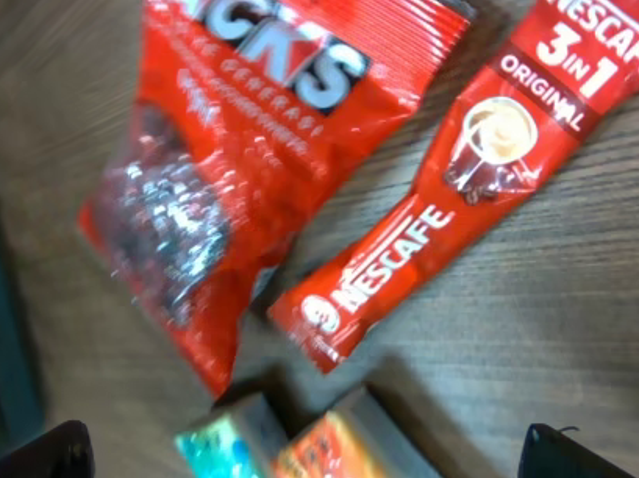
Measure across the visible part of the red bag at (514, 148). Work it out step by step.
True span ≈ 3.1 cm
Opposite edges: (464, 93), (544, 181)
Span in pixels = √((544 - 464)² + (181 - 93)²) = 119 px
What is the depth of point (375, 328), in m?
0.187
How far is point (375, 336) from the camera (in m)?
0.187
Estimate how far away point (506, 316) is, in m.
0.156
